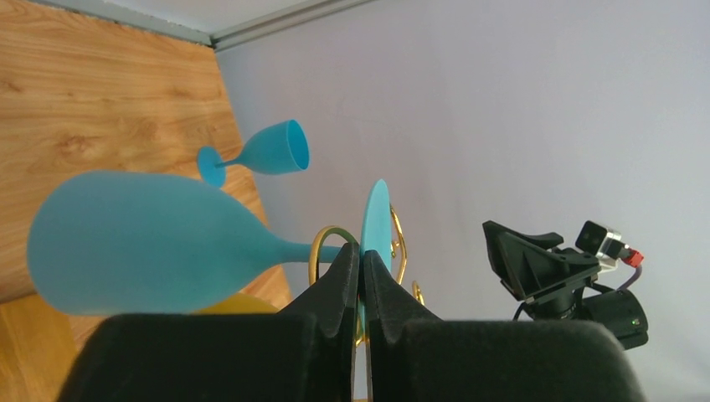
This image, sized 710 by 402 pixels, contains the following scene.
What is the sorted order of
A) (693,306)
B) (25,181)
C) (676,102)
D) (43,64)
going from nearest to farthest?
(25,181) < (43,64) < (676,102) < (693,306)

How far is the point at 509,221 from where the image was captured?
0.755 metres

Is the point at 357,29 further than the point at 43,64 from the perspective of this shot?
Yes

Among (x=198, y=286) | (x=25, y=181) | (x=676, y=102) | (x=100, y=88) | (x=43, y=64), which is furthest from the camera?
(x=676, y=102)

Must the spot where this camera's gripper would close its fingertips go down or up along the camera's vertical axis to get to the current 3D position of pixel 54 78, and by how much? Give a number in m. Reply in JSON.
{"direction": "up", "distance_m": 0.153}

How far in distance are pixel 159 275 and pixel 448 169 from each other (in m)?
0.656

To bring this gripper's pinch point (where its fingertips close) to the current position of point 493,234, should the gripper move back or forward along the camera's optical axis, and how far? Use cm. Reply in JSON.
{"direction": "forward", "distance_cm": 31.0}

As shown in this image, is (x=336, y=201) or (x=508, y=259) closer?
(x=508, y=259)

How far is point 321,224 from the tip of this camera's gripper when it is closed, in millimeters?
690

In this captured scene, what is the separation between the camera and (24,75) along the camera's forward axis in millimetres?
350

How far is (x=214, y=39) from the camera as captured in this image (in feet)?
2.400

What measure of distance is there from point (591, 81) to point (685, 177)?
258mm

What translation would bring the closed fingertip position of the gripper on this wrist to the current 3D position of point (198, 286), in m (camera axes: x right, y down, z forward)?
(-0.072, 0.018, 0.012)

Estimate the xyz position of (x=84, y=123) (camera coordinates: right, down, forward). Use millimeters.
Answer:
(-312, -92, 403)

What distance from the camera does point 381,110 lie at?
739mm

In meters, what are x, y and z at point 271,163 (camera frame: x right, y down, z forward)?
(-0.140, -0.064, 0.563)

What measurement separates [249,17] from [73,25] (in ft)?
1.130

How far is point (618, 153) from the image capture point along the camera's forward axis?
0.683 meters

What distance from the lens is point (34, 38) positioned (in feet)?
1.205

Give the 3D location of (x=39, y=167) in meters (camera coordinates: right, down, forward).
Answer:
(-0.314, -0.037, 0.348)

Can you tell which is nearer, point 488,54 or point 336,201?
point 488,54

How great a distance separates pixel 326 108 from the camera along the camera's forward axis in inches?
29.83

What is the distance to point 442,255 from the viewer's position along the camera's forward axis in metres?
0.802

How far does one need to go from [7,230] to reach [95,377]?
1.319 feet

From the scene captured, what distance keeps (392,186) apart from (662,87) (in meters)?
0.522

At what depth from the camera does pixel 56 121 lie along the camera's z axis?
0.372 metres

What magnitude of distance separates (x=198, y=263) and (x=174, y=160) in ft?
1.421
